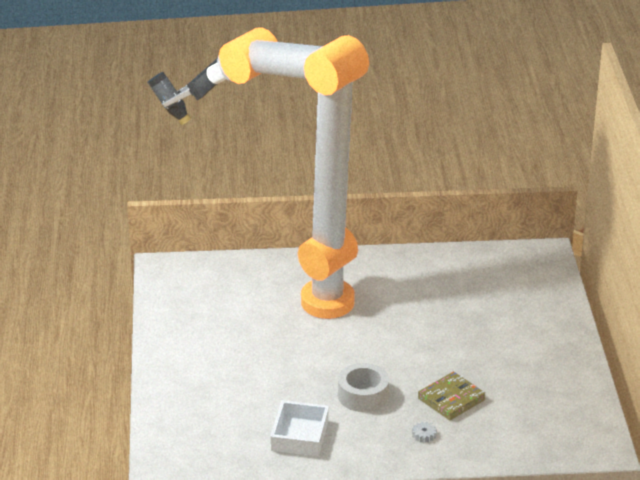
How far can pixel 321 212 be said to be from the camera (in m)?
4.191

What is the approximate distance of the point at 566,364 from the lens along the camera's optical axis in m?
4.192

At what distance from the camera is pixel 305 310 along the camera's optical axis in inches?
171.05

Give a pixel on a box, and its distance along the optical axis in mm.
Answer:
[451, 395], 4065 mm

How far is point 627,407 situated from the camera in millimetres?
4197

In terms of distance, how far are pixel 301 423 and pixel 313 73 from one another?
2.456 feet

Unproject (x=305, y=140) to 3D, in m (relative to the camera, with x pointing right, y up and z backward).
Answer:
(-0.048, 0.331, -6.231)

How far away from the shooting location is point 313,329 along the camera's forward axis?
4296 millimetres

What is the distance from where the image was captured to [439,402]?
4045mm

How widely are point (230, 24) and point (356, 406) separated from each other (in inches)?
122.41

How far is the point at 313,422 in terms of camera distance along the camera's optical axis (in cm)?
401.9

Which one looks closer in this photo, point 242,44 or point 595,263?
point 242,44

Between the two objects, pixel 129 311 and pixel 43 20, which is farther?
pixel 43 20

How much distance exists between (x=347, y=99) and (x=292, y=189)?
1.970m

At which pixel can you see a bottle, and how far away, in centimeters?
[167,94], 441.0 centimeters

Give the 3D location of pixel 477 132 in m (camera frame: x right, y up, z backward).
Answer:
(0.527, 0.360, -6.276)

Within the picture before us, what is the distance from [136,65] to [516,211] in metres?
2.444

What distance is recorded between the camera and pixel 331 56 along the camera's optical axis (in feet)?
12.943

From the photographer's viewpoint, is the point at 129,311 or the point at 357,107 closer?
the point at 129,311
